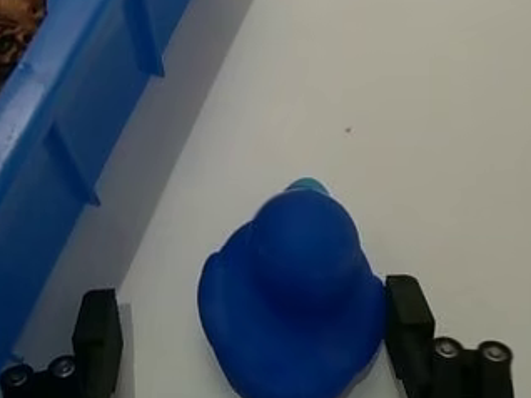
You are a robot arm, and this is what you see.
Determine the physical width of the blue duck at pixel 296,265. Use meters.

roughly 0.046 meters

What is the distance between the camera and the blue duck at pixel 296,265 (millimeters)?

Close to 149 millimeters.

